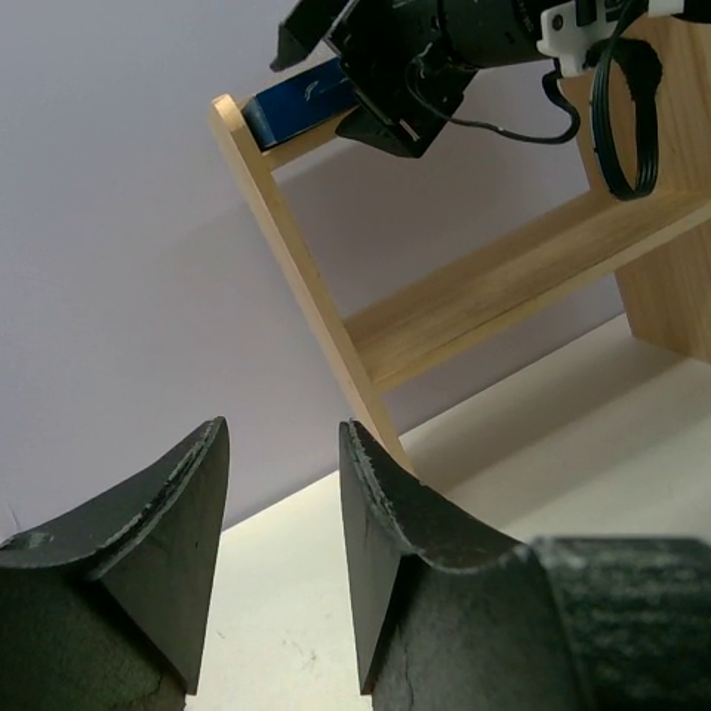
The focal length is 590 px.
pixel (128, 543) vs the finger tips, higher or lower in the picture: lower
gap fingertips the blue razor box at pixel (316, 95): 13 inches
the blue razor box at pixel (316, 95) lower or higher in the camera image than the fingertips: higher
